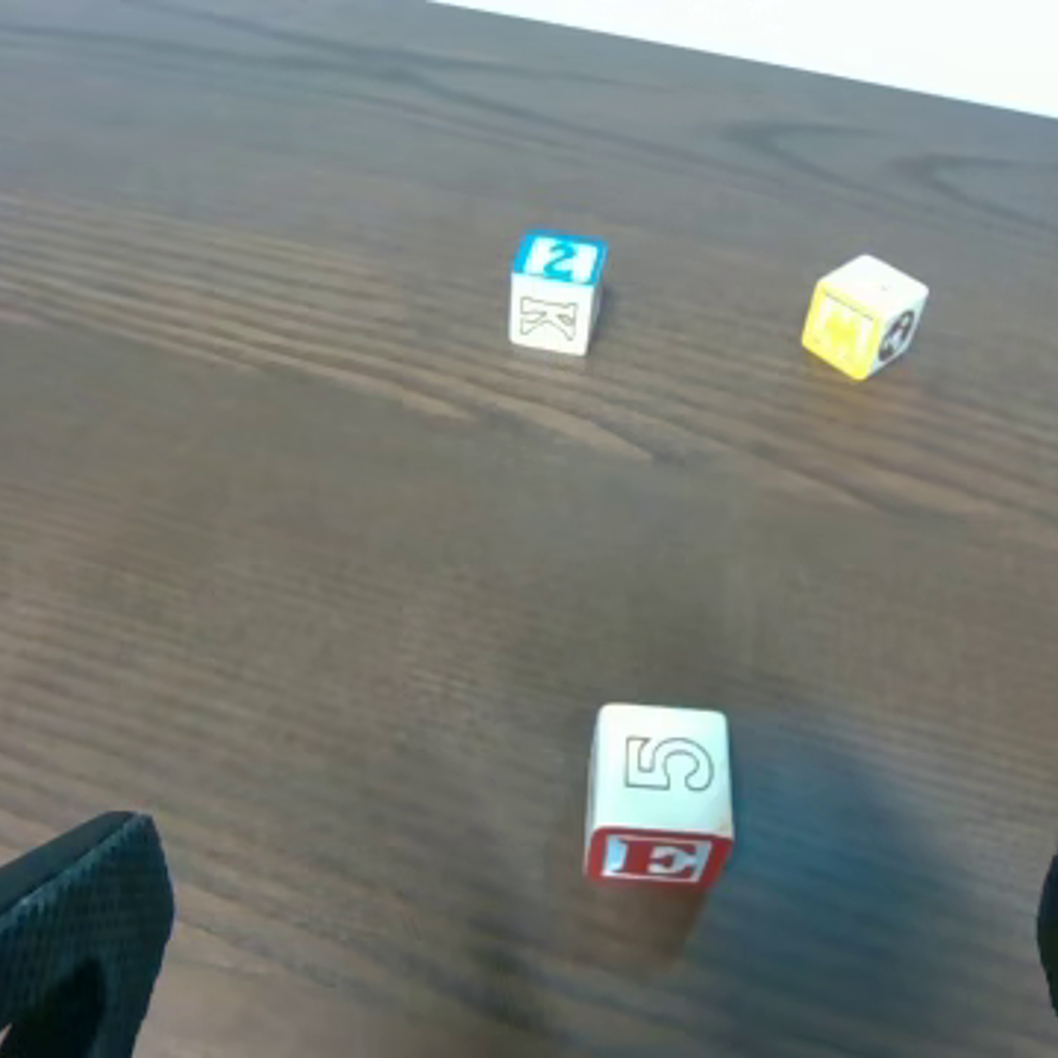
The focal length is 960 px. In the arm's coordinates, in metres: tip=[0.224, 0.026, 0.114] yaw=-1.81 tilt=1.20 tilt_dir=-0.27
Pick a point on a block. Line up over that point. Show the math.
Block: pixel (659, 821)
Where the gripper would land: below the picture
Error right in the picture: about 0.024 m
Error up in the picture: about 0.051 m
Picture right, in the arm's axes = (cos(yaw), sin(yaw)) = (cos(-1.81), sin(-1.81)) = (-0.237, -0.972)
Picture up, in the arm's axes = (-sin(yaw), cos(yaw)) = (0.972, -0.237)
Move = error right * picture right + error up * picture up = 0.024 * (-0.237, -0.972) + 0.051 * (0.972, -0.237) = (0.044, -0.035) m
New position = tip + move = (0.224, 0.026) + (0.044, -0.035) = (0.268, -0.009) m
Distance to move = sqrt(0.044^2 + (-0.035)^2) = 0.056 m
Lined up already (within 0.02 m)? 0.056 >= 0.02, so no
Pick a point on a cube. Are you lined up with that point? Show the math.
Cube: pixel (868, 298)
Where the gripper would land: below the picture
Error right in the picture: about 0.106 m
Error up in the picture: about 0.253 m
Picture right, in the arm's axes = (cos(yaw), sin(yaw)) = (cos(-1.81), sin(-1.81)) = (-0.237, -0.972)
Picture up, in the arm's axes = (-sin(yaw), cos(yaw)) = (0.972, -0.237)
Move = error right * picture right + error up * picture up = 0.106 * (-0.237, -0.972) + 0.253 * (0.972, -0.237) = (0.221, -0.163) m
New position = tip + move = (0.224, 0.026) + (0.221, -0.163) = (0.445, -0.137) m
Distance to move = sqrt(0.221^2 + (-0.163)^2) = 0.275 m
Lined up (within 0.02 m)? 0.275 >= 0.02, so no
